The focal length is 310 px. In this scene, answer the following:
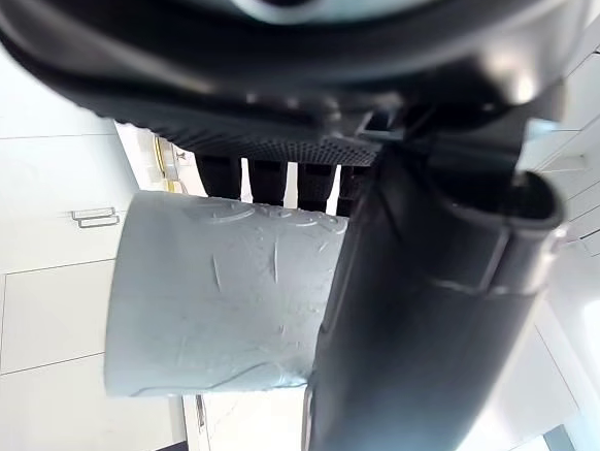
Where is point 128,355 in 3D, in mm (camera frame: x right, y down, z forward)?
(-48, 37, 91)

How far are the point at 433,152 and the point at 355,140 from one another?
0.02m

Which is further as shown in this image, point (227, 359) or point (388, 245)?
point (227, 359)

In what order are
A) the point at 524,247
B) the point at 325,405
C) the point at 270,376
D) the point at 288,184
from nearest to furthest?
1. the point at 524,247
2. the point at 325,405
3. the point at 270,376
4. the point at 288,184

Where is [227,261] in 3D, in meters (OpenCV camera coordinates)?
(-0.023, 0.012, 0.102)

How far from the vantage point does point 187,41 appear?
0.05 m

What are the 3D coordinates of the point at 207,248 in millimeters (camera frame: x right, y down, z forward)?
(-30, 7, 103)

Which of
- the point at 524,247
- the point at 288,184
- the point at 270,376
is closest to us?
the point at 524,247

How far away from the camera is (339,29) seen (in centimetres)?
4.6

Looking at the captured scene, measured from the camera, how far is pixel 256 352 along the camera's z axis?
0.10m

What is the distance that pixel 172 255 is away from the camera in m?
0.10

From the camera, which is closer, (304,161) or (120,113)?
(120,113)

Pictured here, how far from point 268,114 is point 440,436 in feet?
0.24

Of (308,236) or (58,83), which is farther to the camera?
(308,236)

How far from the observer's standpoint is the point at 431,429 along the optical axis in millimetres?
62

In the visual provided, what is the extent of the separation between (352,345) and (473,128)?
47 millimetres

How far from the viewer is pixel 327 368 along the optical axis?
0.07 metres

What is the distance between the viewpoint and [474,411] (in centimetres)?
5.9

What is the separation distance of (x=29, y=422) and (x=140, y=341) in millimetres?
1653

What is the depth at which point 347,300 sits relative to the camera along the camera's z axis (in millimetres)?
65

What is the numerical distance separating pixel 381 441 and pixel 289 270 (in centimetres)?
5.3

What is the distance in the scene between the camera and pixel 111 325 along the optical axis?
0.09 metres

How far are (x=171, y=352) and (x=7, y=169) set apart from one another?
124.8 centimetres
